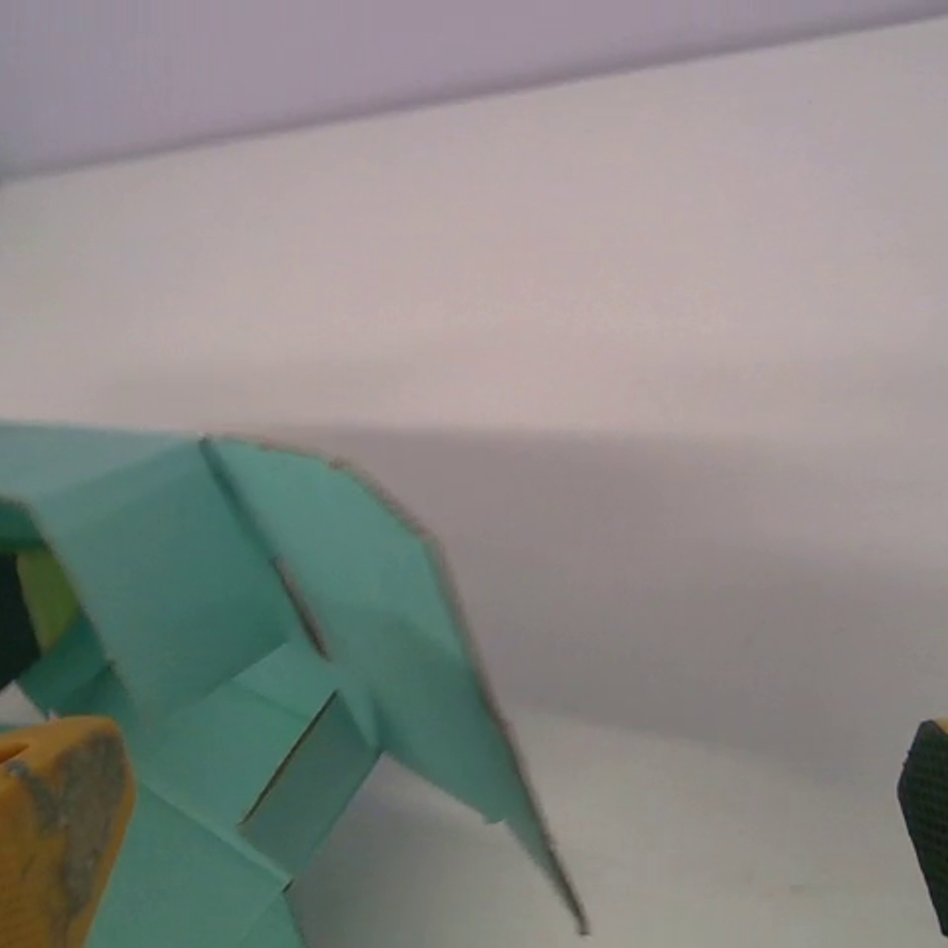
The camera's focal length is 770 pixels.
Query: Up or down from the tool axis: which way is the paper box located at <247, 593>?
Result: down
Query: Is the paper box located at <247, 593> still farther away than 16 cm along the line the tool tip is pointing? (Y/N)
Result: N
